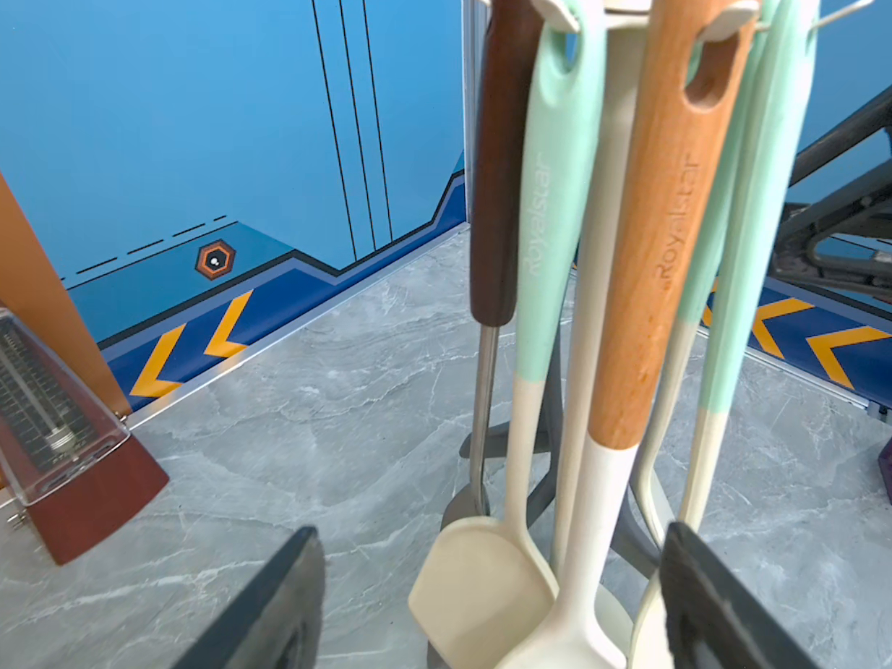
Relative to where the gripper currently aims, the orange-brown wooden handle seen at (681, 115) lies 4.1 centimeters right and 6.9 centimeters up.
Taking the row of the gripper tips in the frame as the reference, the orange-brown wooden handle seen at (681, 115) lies above it.
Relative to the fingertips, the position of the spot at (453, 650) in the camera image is lower.
